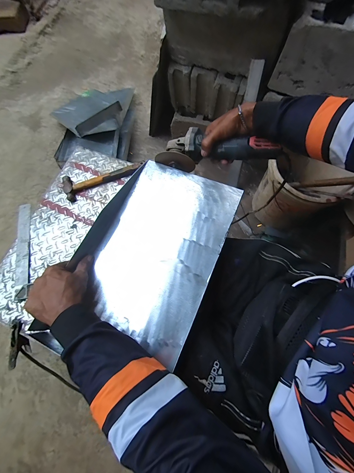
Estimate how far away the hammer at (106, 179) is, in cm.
78.2
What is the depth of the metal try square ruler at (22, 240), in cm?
72.8
